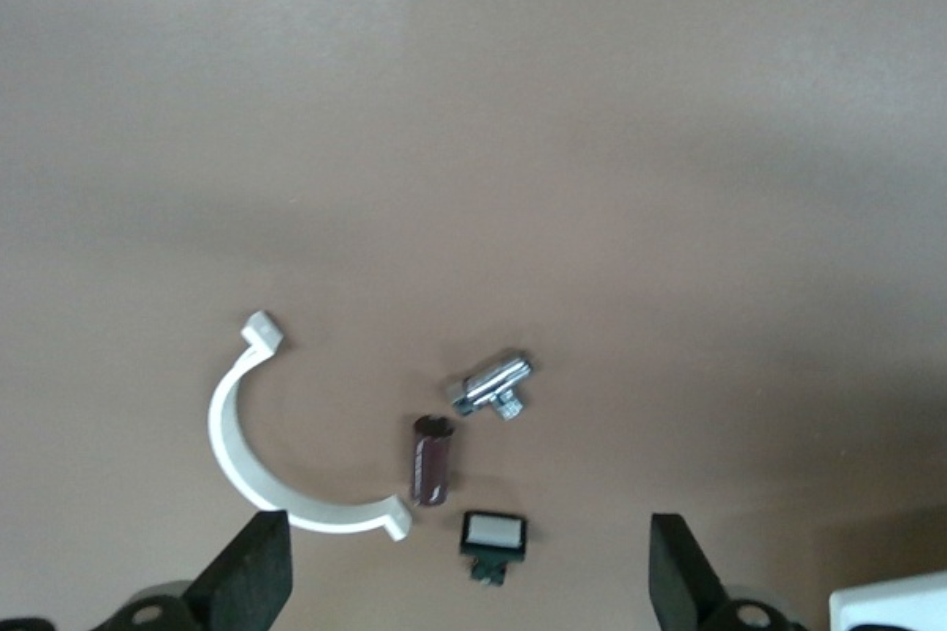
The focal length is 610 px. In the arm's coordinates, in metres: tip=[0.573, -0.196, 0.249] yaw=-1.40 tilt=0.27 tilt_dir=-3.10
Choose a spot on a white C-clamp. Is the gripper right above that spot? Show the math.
White C-clamp: at (232, 446)
Going straight down, the gripper lands at: (504, 276)
Gap right in the picture: about -0.204 m
Gap up in the picture: about -0.126 m
Picture right, in the arm's axes = (cos(yaw), sin(yaw)) = (cos(-1.40), sin(-1.40)) = (0.170, -0.985)
Picture up, in the arm's axes = (-sin(yaw), cos(yaw)) = (0.985, 0.170)
Move = gap right * picture right + gap up * picture up = -0.204 * (0.170, -0.985) + (-0.126) * (0.985, 0.170) = (-0.159, 0.180) m
New position = tip + move = (0.573, -0.196) + (-0.159, 0.180) = (0.414, -0.016) m
Length of the move = sqrt((-0.159)^2 + 0.180^2) = 0.240 m
Lined up (within 0.02 m)? 0.240 >= 0.02, so no
